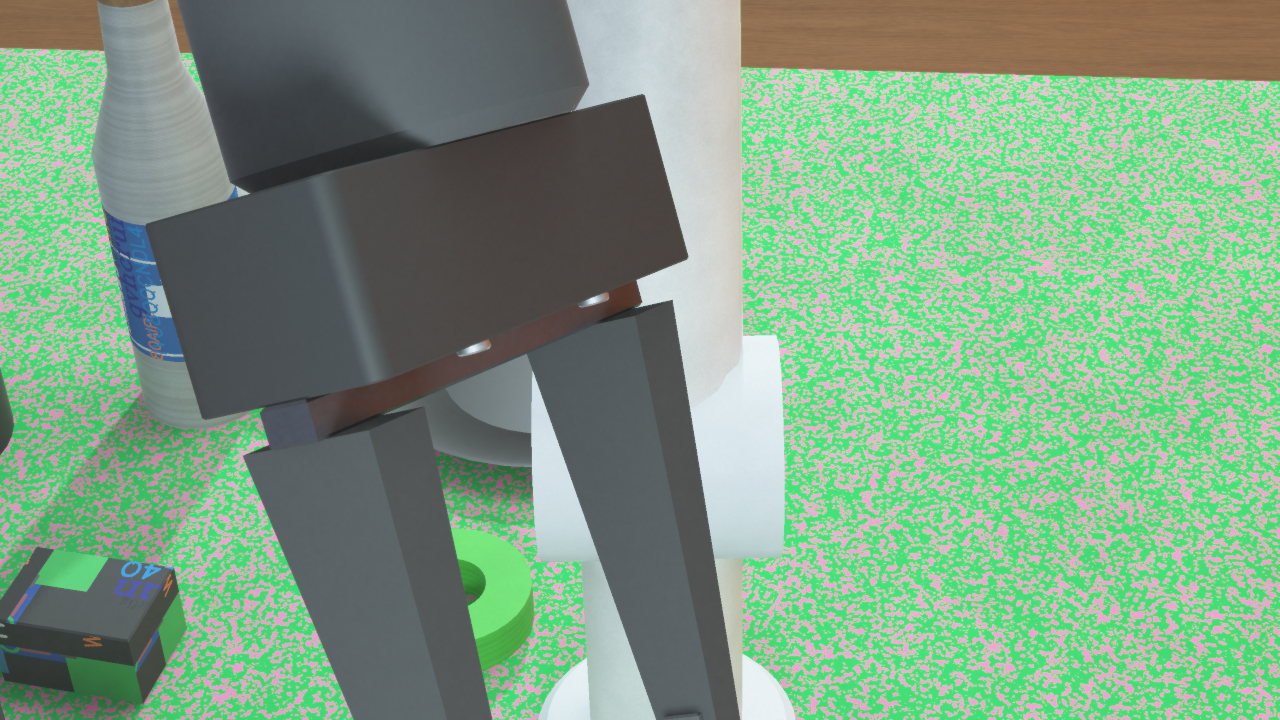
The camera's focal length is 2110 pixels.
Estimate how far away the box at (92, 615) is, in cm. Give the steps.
Physical size ≈ 5.5 cm
Opposite edges: (81, 693), (102, 557)
Size in pixels = √((102 − 81)² + (693 − 557)²) = 138 px
Distance = focal length × physical size ÷ size in pixels = 2110 × 5.5 ÷ 138 = 84.1 cm
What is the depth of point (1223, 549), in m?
0.913
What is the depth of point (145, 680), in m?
0.855
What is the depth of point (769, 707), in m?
0.798
